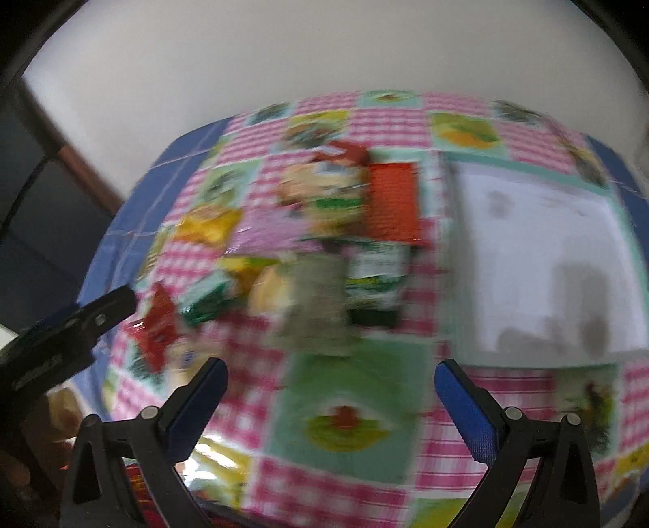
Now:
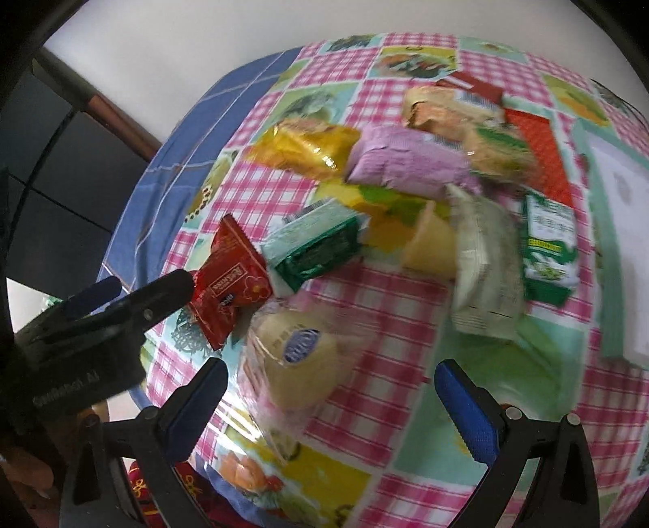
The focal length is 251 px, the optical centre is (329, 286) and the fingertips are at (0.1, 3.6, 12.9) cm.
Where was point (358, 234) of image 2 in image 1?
[224, 294]
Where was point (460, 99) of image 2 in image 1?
[319, 172]
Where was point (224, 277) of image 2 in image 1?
[158, 324]
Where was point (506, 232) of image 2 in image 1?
[325, 279]
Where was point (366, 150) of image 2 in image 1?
[238, 232]
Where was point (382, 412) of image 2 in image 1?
[254, 412]
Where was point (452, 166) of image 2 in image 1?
[295, 235]
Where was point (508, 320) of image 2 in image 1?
[333, 341]
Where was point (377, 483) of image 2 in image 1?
[256, 464]
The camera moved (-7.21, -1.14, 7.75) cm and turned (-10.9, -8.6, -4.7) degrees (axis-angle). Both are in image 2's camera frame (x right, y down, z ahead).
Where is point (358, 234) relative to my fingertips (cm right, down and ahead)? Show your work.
Same point in image 1: (224, 294)
Lens distortion: too large to triangulate
Estimated depth ≈ 13.7 cm
Right of the camera = (x - centre x) · depth / focal length = (358 - 329) · 13.7 / 251 = 1.6 cm
Down from the camera = (y - centre y) · depth / focal length = (234 - 286) · 13.7 / 251 = -2.8 cm
From the fingertips = (right, down, depth) - fingertips = (1.6, -2.8, 13.7) - (0.1, 3.6, 12.9) = (1.5, -6.4, 0.8) cm
Would closing now pinch that exact spot? no
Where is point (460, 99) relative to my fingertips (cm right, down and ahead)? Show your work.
Same point in image 1: (319, 172)
Lens distortion: too large to triangulate
Estimated depth ≈ 14.2 cm
Right of the camera ≈ 10.9 cm
Down from the camera ≈ -15.4 cm
From the fingertips = (right, down, depth) - fingertips = (10.9, -15.4, 14.2) - (0.1, 3.6, 12.9) = (10.8, -19.0, 1.3) cm
Would closing now pinch that exact spot? no
